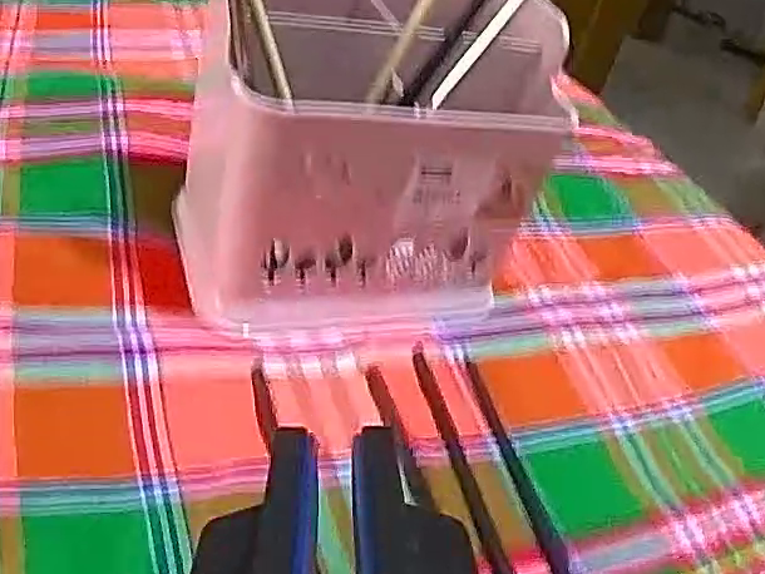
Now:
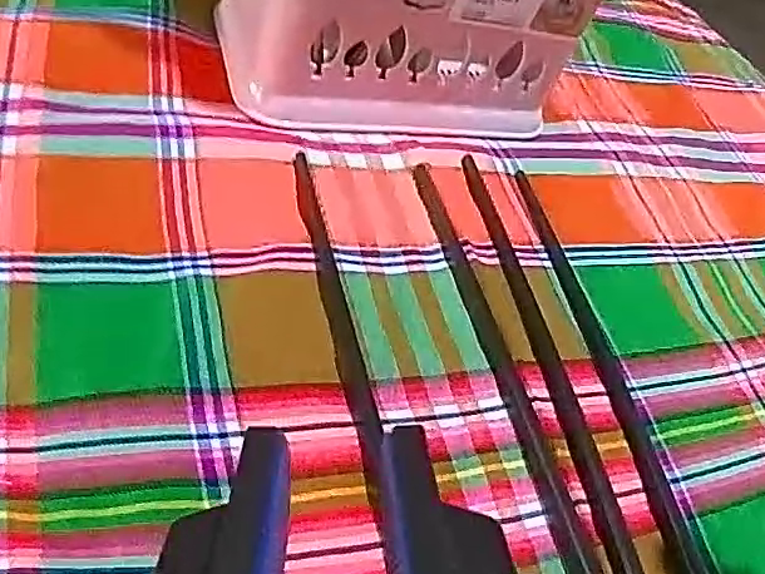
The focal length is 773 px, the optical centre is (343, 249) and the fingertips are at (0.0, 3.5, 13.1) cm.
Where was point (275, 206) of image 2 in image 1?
[235, 423]
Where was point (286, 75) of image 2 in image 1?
[241, 286]
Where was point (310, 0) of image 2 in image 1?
[257, 220]
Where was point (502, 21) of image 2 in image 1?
[444, 219]
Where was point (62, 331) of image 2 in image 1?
[47, 557]
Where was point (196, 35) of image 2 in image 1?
[155, 238]
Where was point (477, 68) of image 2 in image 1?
[426, 255]
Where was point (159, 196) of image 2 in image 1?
[128, 419]
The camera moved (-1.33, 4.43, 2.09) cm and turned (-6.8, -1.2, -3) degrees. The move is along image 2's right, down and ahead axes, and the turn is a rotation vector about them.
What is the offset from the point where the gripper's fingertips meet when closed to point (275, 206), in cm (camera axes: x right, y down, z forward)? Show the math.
In image 1: (235, 423)
Lens distortion: small
With the camera's turn undone = (235, 423) rotated by (6.8, 1.2, 3) degrees = (247, 323)
Disparity in y = 323 - 206 = 117 px
Pixels from centre = 323 - 249 = 74 px
Depth = (focal length * move down - pixels from centre * move ahead) / disparity = (773 * 4.43 - 74 * 2.09) / 117 = (3424.39 - 154.66) / 117 = 3269.73 / 117 = 27.9 cm
Right of the camera = (x - centre x) * depth / focal length = (275 - 343) * 27.9 / 773 = -2.5 cm
Down from the camera = (y - centre y) * depth / focal length = (206 - 249) * 27.9 / 773 = -1.6 cm
Offset = (right, down, depth) - fingertips = (-2.5, -1.6, 27.9) - (0.0, 3.5, 13.1) = (-2.5, -5.1, 14.8) cm
Between the fingers? no
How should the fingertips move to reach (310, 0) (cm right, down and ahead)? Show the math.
In image 1: (257, 220)
Lens distortion: too large to triangulate
Depth by eye: about 27.4 cm
Right of the camera: about -1.2 cm
Down from the camera: about -9.2 cm
Offset = (right, down, depth) - fingertips = (-1.2, -9.2, 27.4) - (0.0, 3.5, 13.1) = (-1.2, -12.7, 14.3) cm
Between the fingers? no
